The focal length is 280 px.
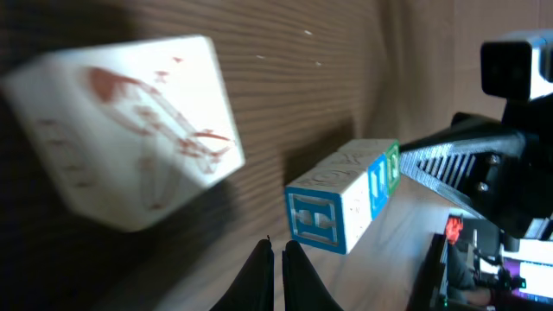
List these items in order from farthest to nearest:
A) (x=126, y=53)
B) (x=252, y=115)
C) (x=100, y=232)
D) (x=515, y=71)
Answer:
(x=515, y=71)
(x=252, y=115)
(x=100, y=232)
(x=126, y=53)

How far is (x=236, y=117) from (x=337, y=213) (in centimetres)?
5.8

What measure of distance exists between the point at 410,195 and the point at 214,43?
33.6cm

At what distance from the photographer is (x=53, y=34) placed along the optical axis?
0.203 feet

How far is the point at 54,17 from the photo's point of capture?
0.06m

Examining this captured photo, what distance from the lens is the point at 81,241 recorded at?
0.221 feet

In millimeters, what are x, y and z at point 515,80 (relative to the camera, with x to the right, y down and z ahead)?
(163, -52, 191)

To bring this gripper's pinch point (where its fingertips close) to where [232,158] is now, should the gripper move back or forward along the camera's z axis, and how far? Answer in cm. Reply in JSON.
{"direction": "back", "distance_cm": 3.0}

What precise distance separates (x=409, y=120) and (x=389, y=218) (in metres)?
0.13

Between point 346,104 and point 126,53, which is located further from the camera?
point 346,104

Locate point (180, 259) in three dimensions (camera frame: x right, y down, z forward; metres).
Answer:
(-0.032, 0.033, 0.090)

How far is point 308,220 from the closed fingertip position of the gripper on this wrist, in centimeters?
3.8

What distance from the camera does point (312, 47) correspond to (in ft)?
0.50

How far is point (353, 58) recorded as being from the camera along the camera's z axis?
0.651 ft

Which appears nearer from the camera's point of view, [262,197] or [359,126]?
[262,197]

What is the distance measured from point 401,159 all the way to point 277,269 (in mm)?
119

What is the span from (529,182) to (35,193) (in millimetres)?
260

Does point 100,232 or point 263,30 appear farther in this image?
point 263,30

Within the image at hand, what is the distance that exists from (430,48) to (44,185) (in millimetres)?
527

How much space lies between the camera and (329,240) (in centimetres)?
12.6

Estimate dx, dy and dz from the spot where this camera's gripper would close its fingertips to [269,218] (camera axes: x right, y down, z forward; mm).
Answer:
(-3, -6, 31)

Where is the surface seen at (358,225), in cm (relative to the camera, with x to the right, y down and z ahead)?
(3.7, 3.3, 13.1)

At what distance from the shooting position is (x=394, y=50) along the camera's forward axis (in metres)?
0.28

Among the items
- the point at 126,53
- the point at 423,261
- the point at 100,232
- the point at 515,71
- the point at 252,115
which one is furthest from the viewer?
the point at 423,261

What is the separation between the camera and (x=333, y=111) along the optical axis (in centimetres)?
17.5

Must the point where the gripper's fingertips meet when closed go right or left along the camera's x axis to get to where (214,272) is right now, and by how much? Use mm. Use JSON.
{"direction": "left", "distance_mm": 22}

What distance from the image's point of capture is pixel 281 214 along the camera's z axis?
0.438 ft
